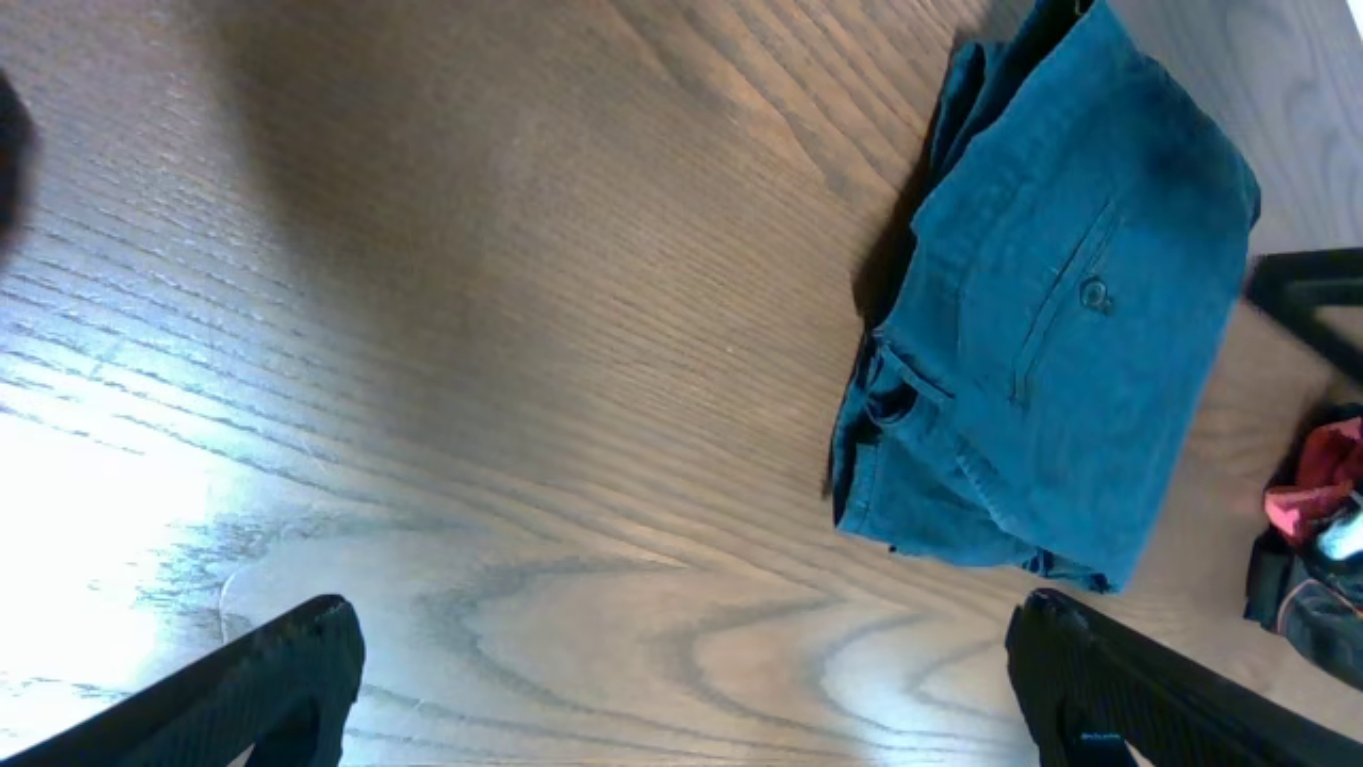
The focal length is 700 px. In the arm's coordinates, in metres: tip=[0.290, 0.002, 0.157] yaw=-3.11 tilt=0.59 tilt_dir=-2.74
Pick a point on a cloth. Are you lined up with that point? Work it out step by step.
Cloth: pixel (1033, 361)
Spot straight below the gripper: (420, 375)
Gap right in the picture ≈ 0.302 m
Gap up in the picture ≈ -0.020 m (as if seen from straight overhead; perspective puts the point's pixel above the landing spot)
Picture right, in the arm's axes = (cos(yaw), sin(yaw)) = (cos(-3.11), sin(-3.11)) = (-1.000, -0.032)
Picture up, in the arm's axes = (-sin(yaw), cos(yaw)) = (0.032, -1.000)
Move = gap right × picture right + gap up × picture up = 0.302 × (-1.000, -0.032) + (-0.020) × (0.032, -1.000) = (-0.303, 0.010) m
Target = tip + move = (0.290, 0.002) + (-0.303, 0.010) = (-0.013, 0.012) m
Length of the move = √((-0.303)² + 0.010²) = 0.303 m
Lined up (within 0.02 m)? 0.303 ≥ 0.02, so no
